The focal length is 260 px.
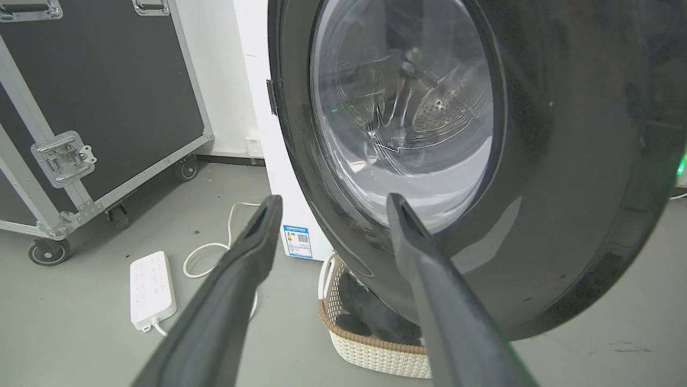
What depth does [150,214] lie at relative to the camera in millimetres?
1006

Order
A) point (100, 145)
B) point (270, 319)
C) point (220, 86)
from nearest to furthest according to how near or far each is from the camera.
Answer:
point (270, 319) → point (100, 145) → point (220, 86)

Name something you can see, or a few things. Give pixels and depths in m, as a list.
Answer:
- wheeled black flight case (80, 107): 0.704 m

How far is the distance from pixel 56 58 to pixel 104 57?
0.135 m

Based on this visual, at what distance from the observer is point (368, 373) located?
49.7cm

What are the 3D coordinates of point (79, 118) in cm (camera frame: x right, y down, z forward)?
(-74.1, -19.3, 70.4)

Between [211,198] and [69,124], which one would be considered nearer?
[69,124]

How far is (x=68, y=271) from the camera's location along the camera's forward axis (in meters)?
0.776

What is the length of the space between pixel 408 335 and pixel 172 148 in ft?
3.531

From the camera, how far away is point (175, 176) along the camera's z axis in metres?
1.260

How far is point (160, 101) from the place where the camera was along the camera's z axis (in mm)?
965

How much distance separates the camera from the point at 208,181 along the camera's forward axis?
1200 millimetres

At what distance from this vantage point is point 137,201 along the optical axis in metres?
1.096

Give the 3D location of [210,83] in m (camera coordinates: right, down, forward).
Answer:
(-0.578, -0.453, 1.137)

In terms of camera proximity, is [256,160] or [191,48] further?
[256,160]

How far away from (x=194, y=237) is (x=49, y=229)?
36.2cm

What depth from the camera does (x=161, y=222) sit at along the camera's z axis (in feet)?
3.146

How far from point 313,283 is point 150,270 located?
469 mm
